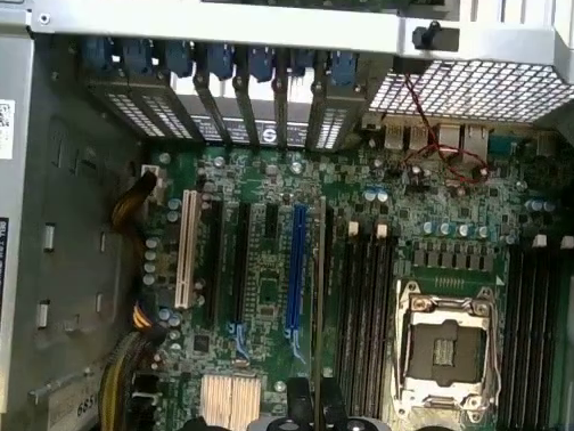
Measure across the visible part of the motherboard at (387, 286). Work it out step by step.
Physical size ≈ 31.5 cm
Endpoints: (142, 275), (564, 295)
Apparent size = √((564 - 142)² + (295 - 275)²) = 422 px
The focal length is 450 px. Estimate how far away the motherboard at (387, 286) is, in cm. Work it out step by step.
Distance = focal length × physical size / apparent size = 450 × 31.5 / 422 = 33.6 cm
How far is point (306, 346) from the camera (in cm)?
33.6
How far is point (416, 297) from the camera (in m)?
0.331
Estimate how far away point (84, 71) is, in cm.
22.8
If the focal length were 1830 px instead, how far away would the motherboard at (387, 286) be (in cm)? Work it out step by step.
Distance = focal length × physical size / apparent size = 1830 × 31.5 / 422 = 136.6 cm
